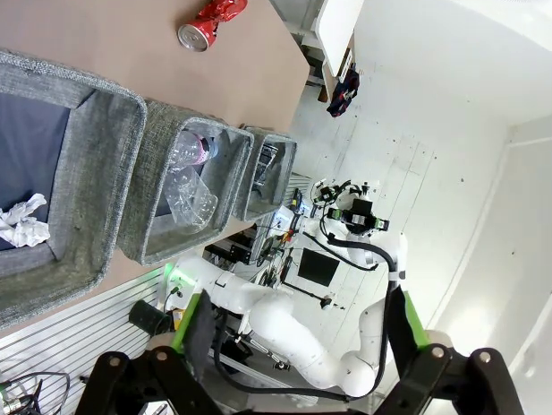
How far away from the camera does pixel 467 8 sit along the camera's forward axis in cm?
160.0

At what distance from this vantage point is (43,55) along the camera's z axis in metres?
0.23

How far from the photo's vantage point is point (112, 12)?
0.939ft

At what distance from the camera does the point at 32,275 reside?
292 millimetres

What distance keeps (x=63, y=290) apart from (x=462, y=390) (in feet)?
1.17

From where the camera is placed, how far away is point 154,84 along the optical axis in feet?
1.36

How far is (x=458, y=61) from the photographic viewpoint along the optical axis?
2.39 m

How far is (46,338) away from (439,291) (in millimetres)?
3968

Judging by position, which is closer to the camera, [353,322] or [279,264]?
[279,264]

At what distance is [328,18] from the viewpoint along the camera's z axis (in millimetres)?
1056

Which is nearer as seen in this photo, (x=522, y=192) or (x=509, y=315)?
(x=509, y=315)

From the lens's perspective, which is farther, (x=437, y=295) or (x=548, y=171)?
(x=437, y=295)

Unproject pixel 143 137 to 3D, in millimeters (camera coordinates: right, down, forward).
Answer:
(-170, -90, 388)

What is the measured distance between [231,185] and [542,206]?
2.99m

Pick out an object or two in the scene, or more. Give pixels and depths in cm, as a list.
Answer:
- red can [212,15]: 40.8 cm

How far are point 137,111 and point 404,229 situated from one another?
367.9 centimetres

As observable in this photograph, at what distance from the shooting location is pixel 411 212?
354.6 cm

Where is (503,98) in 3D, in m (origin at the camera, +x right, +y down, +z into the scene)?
(2.319, -1.134, 2.622)
